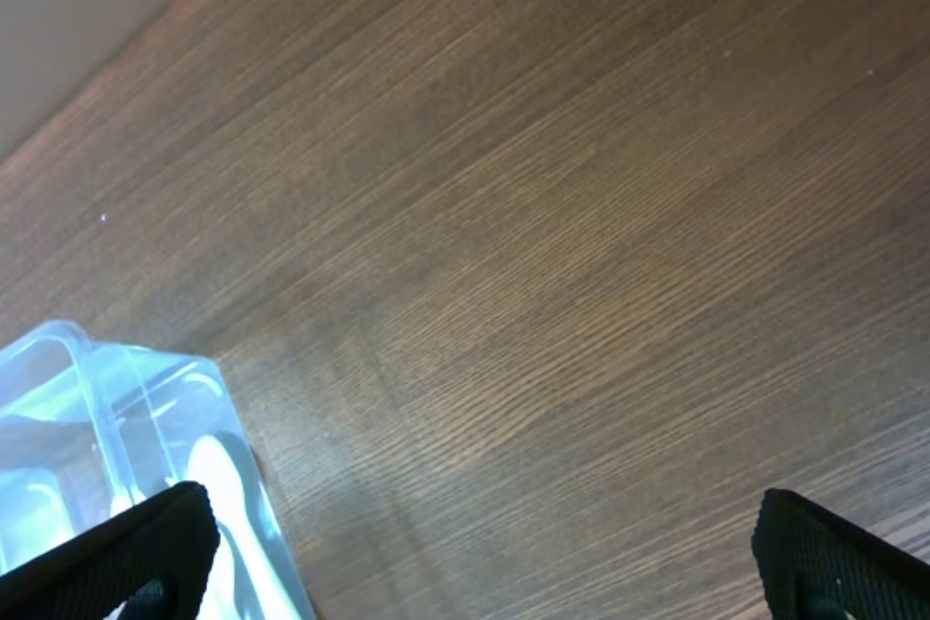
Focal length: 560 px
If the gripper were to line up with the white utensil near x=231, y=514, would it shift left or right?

Left.

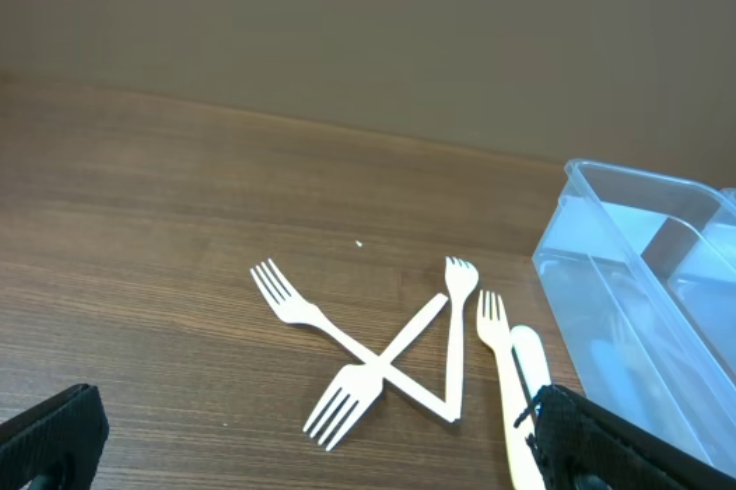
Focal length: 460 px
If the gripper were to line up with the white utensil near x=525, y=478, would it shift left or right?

Right.

